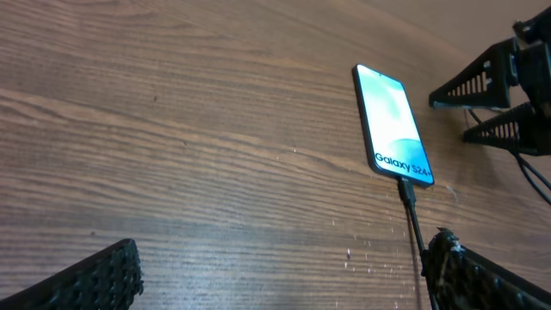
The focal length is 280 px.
**Would lining up on the phone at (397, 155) mean heading right?**
yes

**What distance along the pointing axis separates the jaws from the phone? No need to be exact. Write numbers in words.**
eighteen centimetres

